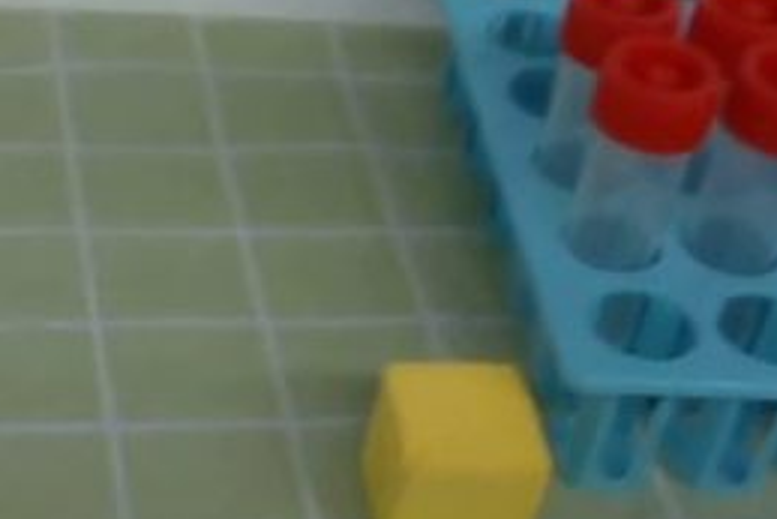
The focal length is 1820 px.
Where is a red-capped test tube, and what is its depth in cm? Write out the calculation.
Position in the image: (658, 85)
Edges: (601, 265), (676, 40)
Apparent size = √((676 - 601)² + (265 - 40)²) = 237 px
Actual size ≈ 6.6 cm
Distance = focal length × actual size / apparent size = 1820 × 6.6 / 237 = 50.7 cm
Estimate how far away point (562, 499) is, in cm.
51.0
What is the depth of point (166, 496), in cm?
49.5
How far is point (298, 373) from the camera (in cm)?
54.0
